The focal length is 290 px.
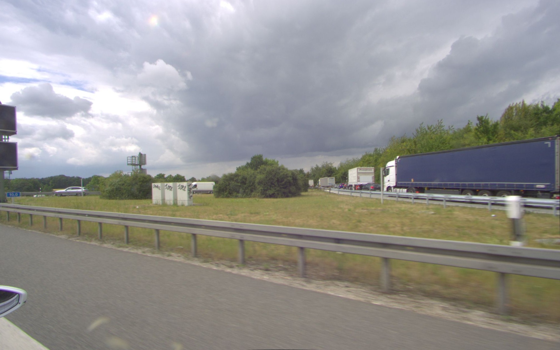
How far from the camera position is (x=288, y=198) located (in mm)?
28738

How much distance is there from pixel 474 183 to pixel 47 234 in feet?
79.2

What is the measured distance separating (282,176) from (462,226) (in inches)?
848

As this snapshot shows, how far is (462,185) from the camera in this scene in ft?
70.3

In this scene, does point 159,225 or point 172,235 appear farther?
point 172,235

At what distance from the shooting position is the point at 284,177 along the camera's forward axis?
30.7m

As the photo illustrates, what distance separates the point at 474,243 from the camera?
25.4 ft

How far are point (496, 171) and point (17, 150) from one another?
31.4 meters

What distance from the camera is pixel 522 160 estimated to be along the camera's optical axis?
17476 mm

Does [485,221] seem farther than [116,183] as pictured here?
No

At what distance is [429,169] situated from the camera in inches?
968

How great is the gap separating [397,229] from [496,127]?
88.8 feet

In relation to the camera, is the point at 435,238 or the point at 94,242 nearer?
the point at 94,242

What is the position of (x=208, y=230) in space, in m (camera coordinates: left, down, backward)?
(1.46, 0.98, -5.84)

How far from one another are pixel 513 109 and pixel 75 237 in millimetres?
39509

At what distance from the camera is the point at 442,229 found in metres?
10.0

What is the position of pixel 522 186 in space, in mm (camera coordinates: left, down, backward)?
(-14689, 384, -17370)

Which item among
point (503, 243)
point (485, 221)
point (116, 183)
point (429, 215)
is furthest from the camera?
point (116, 183)

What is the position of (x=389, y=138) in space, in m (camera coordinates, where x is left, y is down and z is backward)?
(-28.07, -10.35, -73.54)

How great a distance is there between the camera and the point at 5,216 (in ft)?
46.7

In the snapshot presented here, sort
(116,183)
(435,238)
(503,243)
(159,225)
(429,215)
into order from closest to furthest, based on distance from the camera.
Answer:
1. (159,225)
2. (503,243)
3. (435,238)
4. (429,215)
5. (116,183)

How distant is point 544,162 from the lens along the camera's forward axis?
53.6 feet

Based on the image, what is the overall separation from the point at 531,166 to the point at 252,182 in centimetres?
2478
